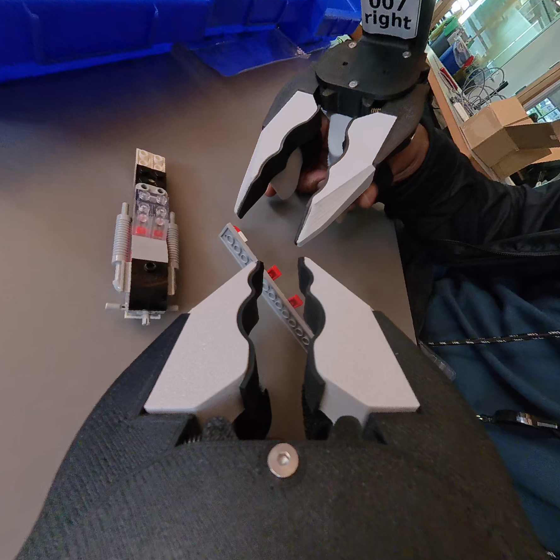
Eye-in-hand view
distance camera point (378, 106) About 177 mm.
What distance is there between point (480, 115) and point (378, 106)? About 1270 mm.
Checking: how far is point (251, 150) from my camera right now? About 239 mm.
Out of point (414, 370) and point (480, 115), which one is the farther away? Point (480, 115).
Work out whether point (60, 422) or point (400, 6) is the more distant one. Point (400, 6).
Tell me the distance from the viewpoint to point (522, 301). About 251 mm.
